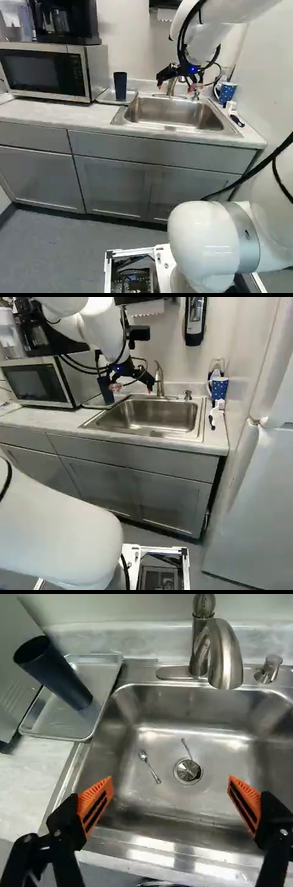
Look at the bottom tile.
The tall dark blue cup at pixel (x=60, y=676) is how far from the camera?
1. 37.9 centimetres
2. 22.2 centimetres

1

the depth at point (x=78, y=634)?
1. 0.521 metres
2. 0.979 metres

1

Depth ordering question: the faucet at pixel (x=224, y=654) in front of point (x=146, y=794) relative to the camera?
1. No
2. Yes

2

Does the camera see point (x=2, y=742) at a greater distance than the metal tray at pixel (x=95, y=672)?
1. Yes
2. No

2

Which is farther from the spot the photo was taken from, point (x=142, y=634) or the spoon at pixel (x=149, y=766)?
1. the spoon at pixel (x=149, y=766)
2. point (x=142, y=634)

1

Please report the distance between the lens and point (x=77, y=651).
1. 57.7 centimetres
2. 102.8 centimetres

1

